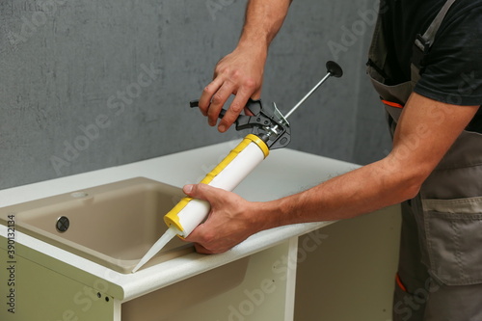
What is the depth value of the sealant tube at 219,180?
around 1.71m
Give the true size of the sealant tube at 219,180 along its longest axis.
around 0.20m
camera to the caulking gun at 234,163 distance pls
around 1.73m
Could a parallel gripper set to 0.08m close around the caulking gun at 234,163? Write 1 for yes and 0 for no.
0
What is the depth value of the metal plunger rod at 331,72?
around 1.85m
